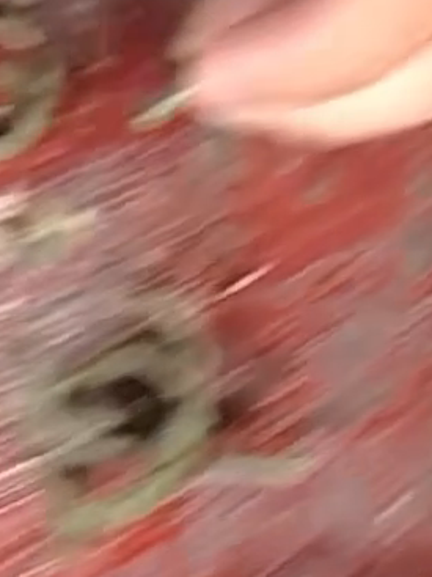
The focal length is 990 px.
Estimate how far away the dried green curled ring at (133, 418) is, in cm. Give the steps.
Edge pixels: (43, 487), (214, 349)
Actual span ≈ 2.9 cm
Apparent span = √((214 − 43)² + (487 − 349)²) = 220 px
Distance = focal length × actual span ÷ apparent span = 990 × 2.9 ÷ 220 = 13.1 cm
